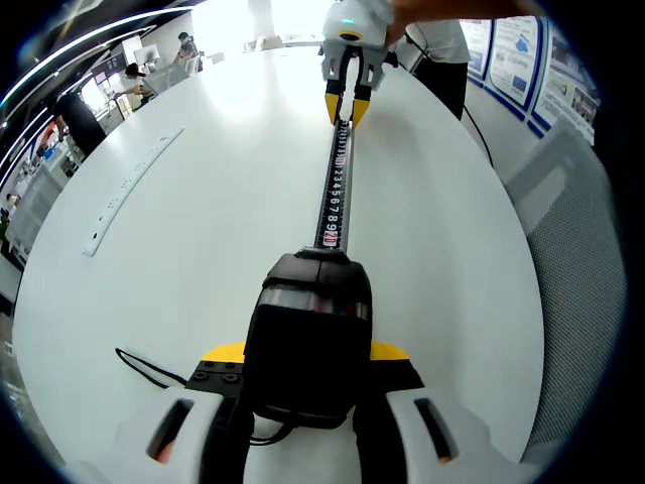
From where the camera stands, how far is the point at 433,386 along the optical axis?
0.361ft

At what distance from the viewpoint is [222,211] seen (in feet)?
0.648

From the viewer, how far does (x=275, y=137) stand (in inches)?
10.52

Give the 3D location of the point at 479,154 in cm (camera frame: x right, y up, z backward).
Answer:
(29.2, 15.8, -26.2)

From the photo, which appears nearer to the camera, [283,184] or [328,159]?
[283,184]

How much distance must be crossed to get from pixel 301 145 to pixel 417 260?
7.69 inches

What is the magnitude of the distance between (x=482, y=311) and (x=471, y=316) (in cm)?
1.5

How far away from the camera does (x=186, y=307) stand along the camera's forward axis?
14.7cm

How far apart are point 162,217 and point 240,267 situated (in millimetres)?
127

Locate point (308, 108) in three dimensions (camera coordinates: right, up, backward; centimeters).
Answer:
(-0.6, 24.3, -32.3)

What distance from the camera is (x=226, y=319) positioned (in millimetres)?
143

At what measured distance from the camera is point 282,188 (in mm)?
211

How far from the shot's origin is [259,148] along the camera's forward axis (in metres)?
0.254

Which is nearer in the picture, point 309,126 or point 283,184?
point 283,184

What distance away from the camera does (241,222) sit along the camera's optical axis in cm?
18.9

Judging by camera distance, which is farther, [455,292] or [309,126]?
[309,126]

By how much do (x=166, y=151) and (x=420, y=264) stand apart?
0.406 meters

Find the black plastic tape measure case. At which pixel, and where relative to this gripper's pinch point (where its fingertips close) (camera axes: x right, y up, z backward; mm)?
[307,304], offset (-5, 40, 51)
